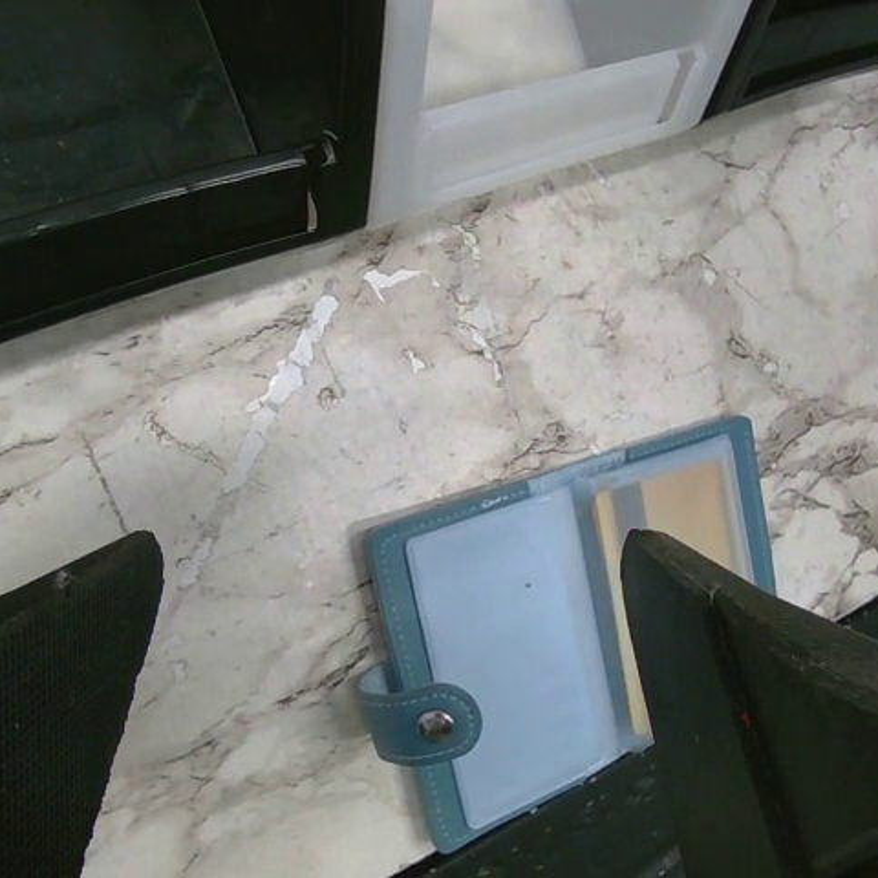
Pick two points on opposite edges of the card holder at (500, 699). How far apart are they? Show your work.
Physical size: about 10.2 cm
Edges: (527, 477), (616, 758)
Apparent size = sqrt((616 - 527)^2 + (758 - 477)^2) = 295 px
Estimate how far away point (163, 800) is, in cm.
21.2
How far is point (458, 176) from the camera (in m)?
0.207
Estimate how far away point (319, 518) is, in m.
0.229
